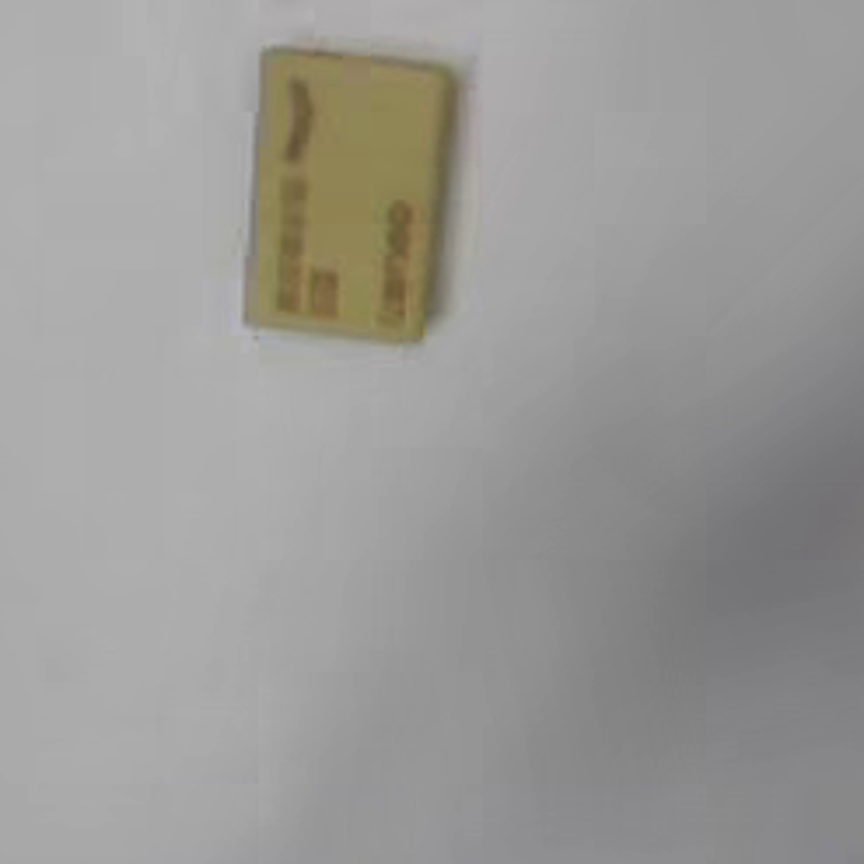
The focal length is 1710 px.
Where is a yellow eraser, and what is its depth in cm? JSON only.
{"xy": [355, 131], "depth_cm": 19.6}
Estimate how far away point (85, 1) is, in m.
0.201
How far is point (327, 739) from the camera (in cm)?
23.7
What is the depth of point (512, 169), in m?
0.206
